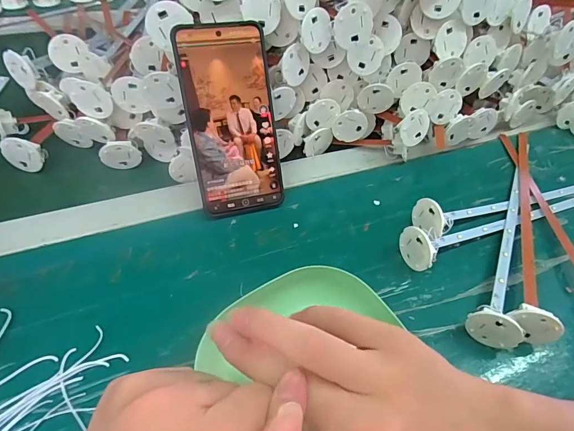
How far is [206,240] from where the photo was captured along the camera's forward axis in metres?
0.34

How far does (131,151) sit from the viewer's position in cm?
38.9

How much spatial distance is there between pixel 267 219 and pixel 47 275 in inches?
7.42

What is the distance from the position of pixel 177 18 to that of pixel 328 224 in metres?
0.22

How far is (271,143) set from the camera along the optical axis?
1.155 feet

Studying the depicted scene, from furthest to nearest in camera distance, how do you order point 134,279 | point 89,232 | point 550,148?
1. point 550,148
2. point 89,232
3. point 134,279

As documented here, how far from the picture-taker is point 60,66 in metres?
0.41

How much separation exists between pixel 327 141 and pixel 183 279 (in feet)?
0.72

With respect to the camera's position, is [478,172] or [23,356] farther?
[478,172]

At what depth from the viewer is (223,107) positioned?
1.091ft

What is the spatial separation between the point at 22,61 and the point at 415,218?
16.59 inches

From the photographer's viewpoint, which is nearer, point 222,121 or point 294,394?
point 294,394

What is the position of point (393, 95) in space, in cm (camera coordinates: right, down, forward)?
(11.4, -12.8, 39.9)

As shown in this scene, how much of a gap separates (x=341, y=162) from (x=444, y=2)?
7.29 inches

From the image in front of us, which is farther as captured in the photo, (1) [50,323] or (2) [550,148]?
(2) [550,148]

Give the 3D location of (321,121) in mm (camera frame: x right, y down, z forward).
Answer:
(38, -102, 410)

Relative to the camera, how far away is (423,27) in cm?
38.6

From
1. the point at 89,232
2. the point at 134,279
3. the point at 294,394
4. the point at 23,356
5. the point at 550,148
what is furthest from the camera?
the point at 550,148

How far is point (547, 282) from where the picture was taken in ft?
1.16

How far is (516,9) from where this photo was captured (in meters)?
0.39

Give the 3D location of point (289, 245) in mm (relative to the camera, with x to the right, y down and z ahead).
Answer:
(2, 28, 347)

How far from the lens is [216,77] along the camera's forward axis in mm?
325

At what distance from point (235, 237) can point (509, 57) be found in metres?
0.36
